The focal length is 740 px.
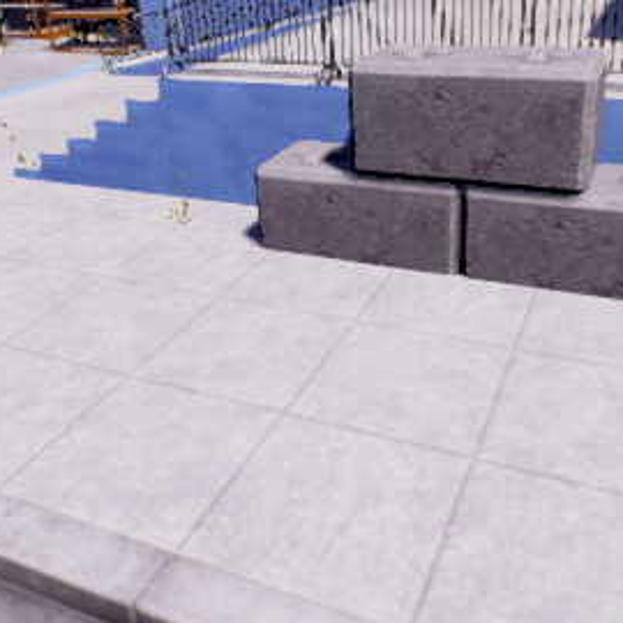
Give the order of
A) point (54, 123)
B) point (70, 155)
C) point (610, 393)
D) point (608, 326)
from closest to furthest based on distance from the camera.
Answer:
point (610, 393) → point (608, 326) → point (70, 155) → point (54, 123)

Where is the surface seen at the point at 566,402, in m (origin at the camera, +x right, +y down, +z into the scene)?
(1.65, 0.56, 4.86)

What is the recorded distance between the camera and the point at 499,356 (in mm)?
5363

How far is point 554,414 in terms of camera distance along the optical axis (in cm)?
477

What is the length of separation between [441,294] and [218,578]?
3207 mm

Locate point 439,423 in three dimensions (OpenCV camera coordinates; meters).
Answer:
(0.81, 0.67, 4.76)

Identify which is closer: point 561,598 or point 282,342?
point 561,598

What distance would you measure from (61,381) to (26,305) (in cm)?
137

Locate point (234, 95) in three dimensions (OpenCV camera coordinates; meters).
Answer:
(-0.82, -2.34, 7.68)

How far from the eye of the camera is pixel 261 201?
22.9 feet

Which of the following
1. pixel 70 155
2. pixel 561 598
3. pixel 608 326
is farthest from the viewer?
pixel 70 155

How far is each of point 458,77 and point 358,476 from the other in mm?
3159

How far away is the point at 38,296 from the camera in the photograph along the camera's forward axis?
661cm

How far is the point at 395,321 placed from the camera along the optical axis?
5865 mm

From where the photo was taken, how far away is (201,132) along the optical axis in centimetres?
808

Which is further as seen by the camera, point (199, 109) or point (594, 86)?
point (199, 109)

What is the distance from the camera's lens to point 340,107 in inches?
285

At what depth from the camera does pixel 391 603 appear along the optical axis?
3651mm

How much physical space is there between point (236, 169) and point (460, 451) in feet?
15.3

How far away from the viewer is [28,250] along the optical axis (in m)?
7.52

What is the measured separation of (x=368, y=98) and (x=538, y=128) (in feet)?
4.64

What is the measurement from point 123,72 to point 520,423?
13961 mm

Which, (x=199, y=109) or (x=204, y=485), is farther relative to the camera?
(x=199, y=109)
